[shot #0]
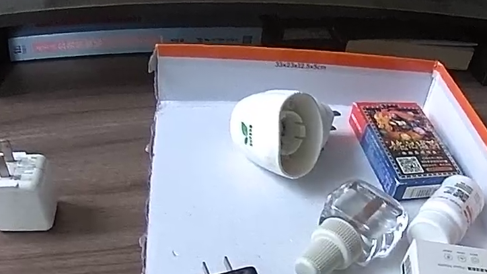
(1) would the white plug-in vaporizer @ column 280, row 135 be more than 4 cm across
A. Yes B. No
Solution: A
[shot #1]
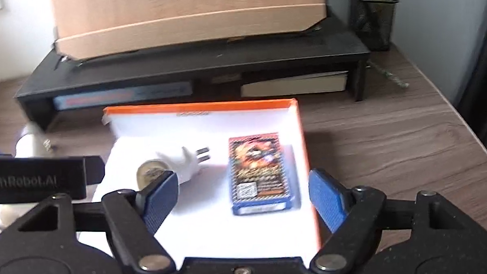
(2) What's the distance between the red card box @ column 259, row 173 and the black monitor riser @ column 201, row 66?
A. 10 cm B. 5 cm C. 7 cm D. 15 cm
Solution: D
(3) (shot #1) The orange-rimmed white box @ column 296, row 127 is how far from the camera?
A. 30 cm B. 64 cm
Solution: A
